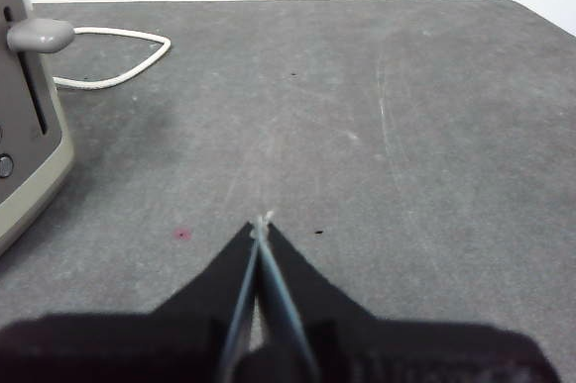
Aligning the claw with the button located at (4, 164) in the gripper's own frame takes 0.146 metres left and 0.029 metres down.
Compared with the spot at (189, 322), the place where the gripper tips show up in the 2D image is higher.
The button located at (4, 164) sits 0.188 metres from the gripper's fingertips.
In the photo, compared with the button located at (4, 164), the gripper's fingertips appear lower.
